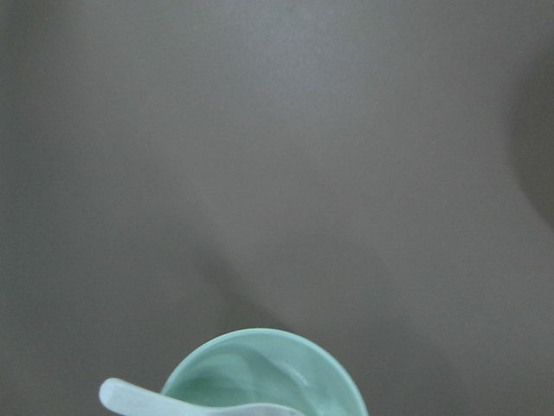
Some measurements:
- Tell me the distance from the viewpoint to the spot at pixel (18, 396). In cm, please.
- roughly 30.3 centimeters
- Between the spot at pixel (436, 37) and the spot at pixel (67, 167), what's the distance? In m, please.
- roughly 0.312 meters
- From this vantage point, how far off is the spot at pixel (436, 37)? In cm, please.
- roughly 31.5 centimeters
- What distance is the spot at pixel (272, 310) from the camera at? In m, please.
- roughly 0.294 meters
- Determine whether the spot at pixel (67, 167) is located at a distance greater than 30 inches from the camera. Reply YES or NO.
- NO
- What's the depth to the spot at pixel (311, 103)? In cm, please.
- roughly 31.4 centimeters
